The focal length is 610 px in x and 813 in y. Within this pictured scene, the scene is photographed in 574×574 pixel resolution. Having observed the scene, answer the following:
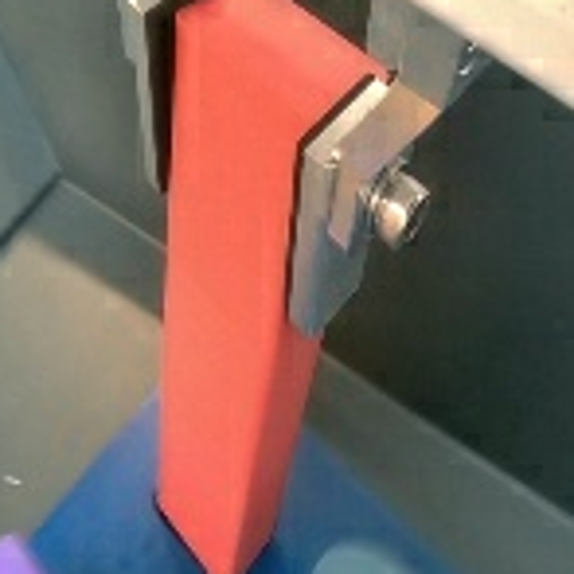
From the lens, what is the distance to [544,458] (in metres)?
0.283

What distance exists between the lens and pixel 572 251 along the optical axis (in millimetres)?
245

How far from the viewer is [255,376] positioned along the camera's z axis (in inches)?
5.91

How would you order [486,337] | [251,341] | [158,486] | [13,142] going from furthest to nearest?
[13,142] > [486,337] > [158,486] > [251,341]

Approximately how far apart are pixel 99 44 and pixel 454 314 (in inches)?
8.32

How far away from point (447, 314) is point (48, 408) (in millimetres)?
200

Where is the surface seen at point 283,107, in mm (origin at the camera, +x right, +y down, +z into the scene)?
(-1, -24, 114)

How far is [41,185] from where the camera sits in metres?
0.373

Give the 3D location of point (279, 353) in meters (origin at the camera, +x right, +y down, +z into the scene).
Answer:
(-0.002, 0.012, 0.146)

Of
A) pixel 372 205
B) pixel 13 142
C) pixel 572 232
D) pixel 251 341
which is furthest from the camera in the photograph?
pixel 13 142

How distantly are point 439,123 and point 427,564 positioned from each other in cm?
12.7

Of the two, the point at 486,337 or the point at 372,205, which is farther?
the point at 486,337

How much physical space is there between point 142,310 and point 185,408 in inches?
6.52

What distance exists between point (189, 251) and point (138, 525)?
113 mm

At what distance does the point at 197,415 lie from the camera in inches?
6.91

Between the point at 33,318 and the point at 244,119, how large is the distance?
0.828 feet

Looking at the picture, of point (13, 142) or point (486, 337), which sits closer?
point (486, 337)

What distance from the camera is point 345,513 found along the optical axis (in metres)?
0.232

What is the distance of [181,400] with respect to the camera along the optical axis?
0.178 meters

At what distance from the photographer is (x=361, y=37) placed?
0.251 m

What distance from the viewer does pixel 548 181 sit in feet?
0.787

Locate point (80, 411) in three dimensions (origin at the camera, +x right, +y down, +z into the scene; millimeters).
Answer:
(-107, 49, 304)
